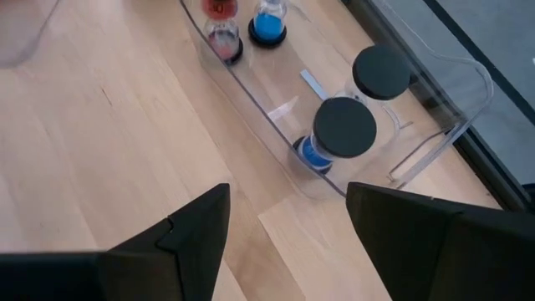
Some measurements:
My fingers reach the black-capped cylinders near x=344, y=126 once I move 46 mm to the right, 2 mm up and 96 mm forward.
